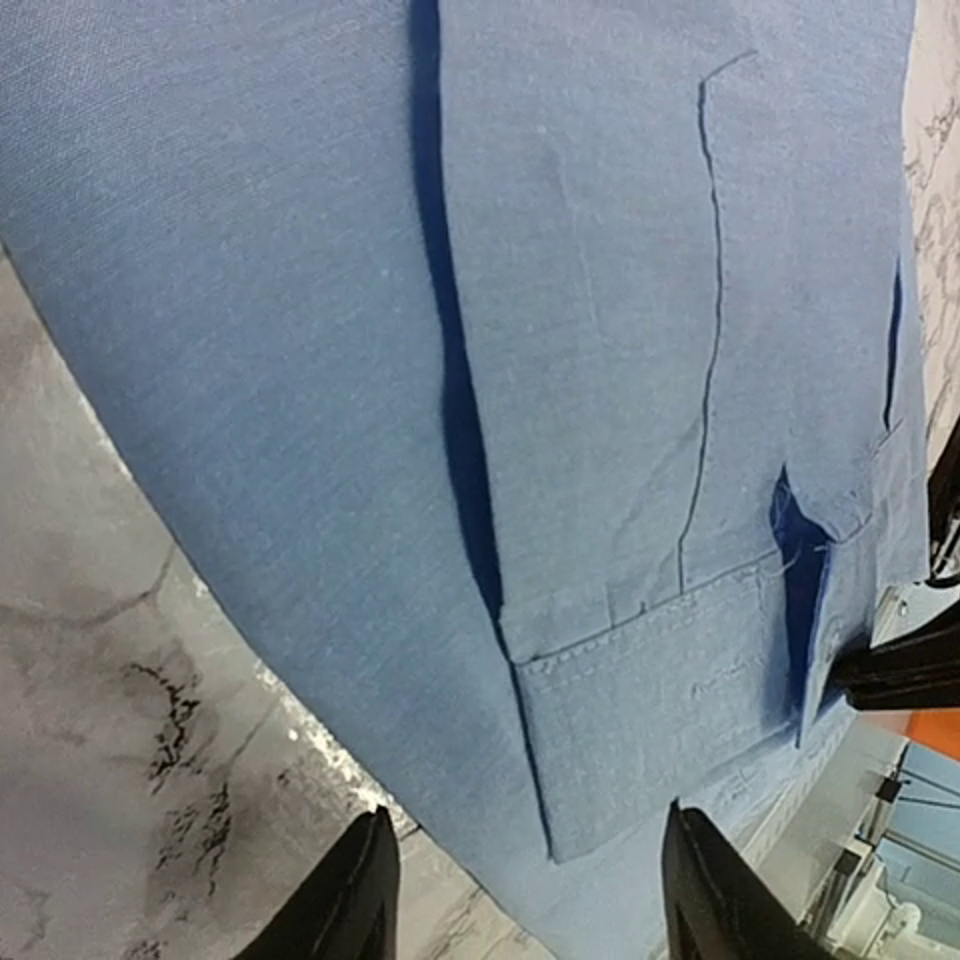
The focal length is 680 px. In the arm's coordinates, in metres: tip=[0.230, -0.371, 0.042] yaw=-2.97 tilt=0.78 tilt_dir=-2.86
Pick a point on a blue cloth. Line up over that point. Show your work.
Blue cloth: at (349, 255)
Spot straight below the gripper: (413, 753)
Gap right in the picture ≈ -0.003 m
Gap up in the picture ≈ 0.083 m
Picture right, in the arm's axes = (cos(yaw), sin(yaw)) = (cos(-2.97), sin(-2.97)) = (-0.985, -0.171)
Picture up, in the arm's axes = (-sin(yaw), cos(yaw)) = (0.171, -0.985)
Move = gap right × picture right + gap up × picture up = -0.003 × (-0.985, -0.171) + 0.083 × (0.171, -0.985) = (0.017, -0.081) m
Goal = tip + move = (0.230, -0.371) + (0.017, -0.081) = (0.247, -0.452) m
Length of the move = √(0.017² + (-0.081)²) = 0.083 m
Lined up to begin with (within 0.02 m)? 0.083 ≥ 0.02, so no
